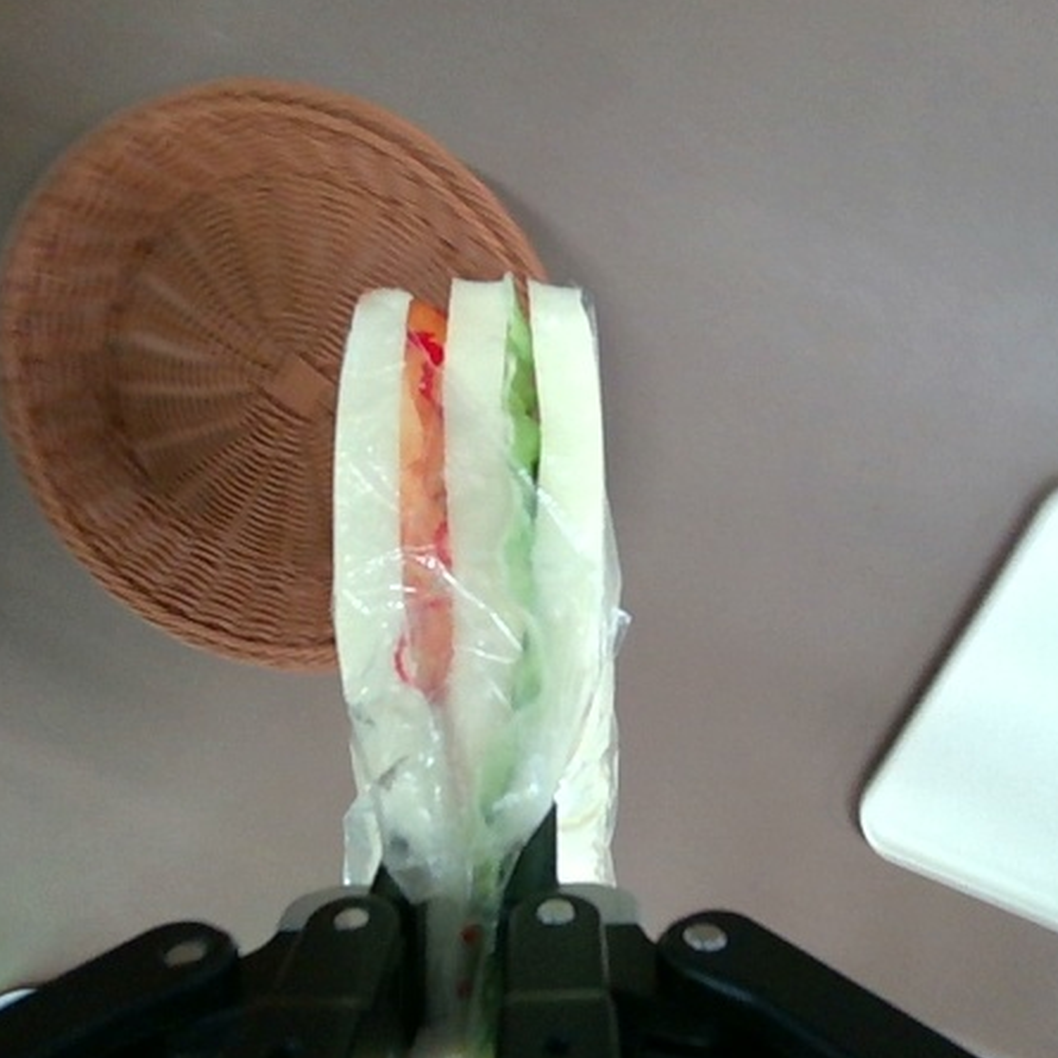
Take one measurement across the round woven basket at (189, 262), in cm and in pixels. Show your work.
Actual size ≈ 28.1 cm
Edges: (101, 581), (357, 101)
Size in the image = √((357 − 101)² + (581 − 101)²) = 544 px
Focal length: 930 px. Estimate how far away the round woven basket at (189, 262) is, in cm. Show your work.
Depth = focal length × actual size ÷ size in the image = 930 × 28.1 ÷ 544 = 48.0 cm
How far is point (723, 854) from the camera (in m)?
0.591
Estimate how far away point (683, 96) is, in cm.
46.4
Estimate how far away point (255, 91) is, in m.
0.417
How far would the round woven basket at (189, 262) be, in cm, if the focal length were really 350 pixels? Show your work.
Depth = focal length × actual size ÷ size in the image = 350 × 28.1 ÷ 544 = 18.1 cm
